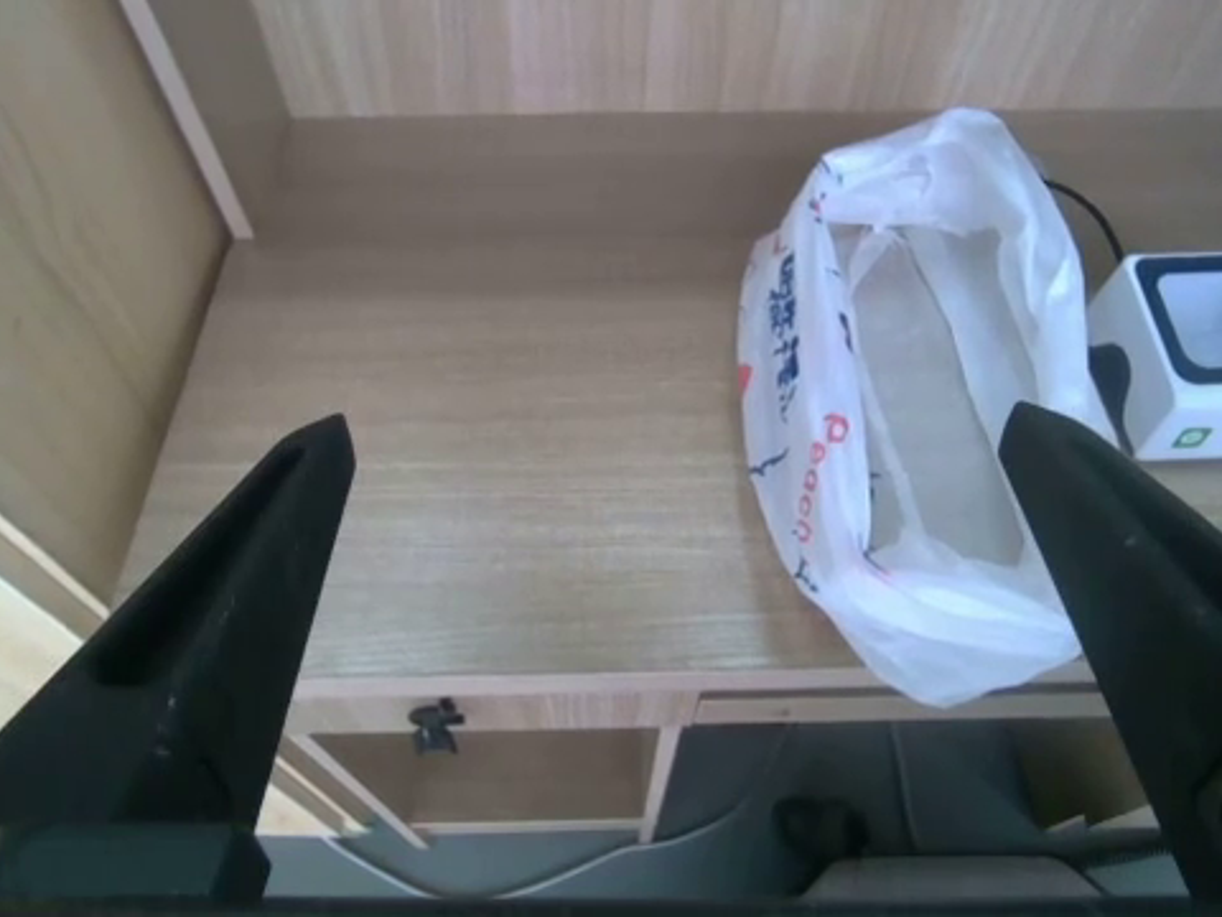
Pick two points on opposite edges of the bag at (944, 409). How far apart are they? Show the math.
Real span ≈ 18.9 cm
Opposite edges: (744, 452), (1092, 379)
Apparent span = √((1092 − 744)² + (452 − 379)²) = 356 px
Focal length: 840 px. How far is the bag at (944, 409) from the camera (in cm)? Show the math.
Distance = focal length × real span ÷ apparent span = 840 × 18.9 ÷ 356 = 44.6 cm
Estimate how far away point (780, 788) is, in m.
1.08
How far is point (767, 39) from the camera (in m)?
0.64
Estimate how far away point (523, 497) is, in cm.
48.7
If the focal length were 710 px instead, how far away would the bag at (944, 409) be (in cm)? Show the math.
Distance = focal length × real span ÷ apparent span = 710 × 18.9 ÷ 356 = 37.7 cm
